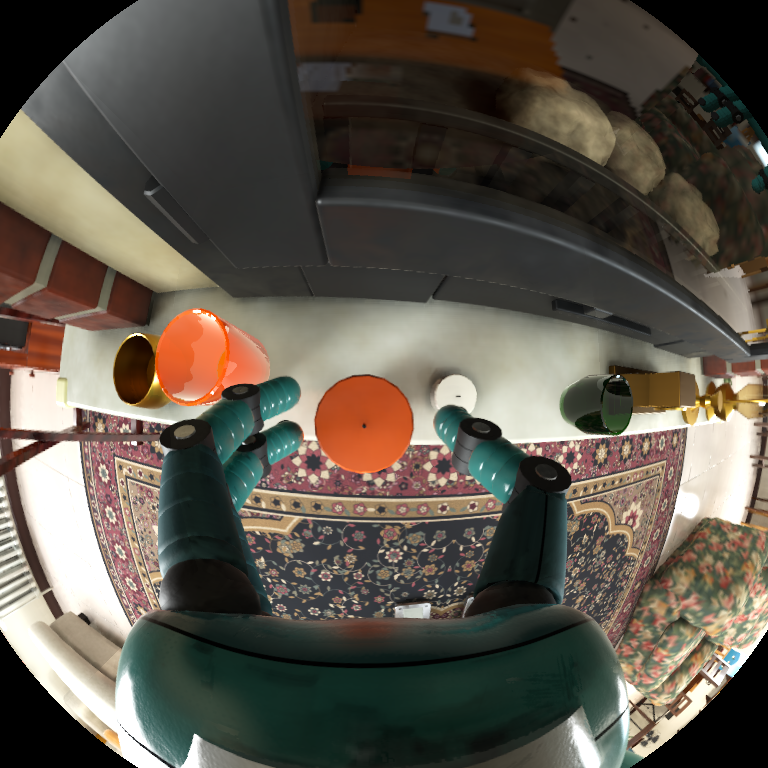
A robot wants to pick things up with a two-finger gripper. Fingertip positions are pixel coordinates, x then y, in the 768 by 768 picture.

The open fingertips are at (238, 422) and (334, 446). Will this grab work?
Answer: No

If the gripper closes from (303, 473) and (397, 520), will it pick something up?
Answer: No

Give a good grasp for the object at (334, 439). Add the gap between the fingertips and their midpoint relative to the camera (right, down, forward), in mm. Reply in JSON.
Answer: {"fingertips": [[305, 424], [423, 411]], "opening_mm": 65, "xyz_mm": [-10, 18, 147]}

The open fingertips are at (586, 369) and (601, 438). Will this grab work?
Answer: Yes

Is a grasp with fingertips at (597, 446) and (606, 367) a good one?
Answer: Yes

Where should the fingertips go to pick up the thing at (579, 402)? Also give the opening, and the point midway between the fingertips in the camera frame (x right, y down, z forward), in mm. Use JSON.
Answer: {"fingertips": [[593, 444], [595, 364]], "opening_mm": 79, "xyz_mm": [207, 20, 213]}

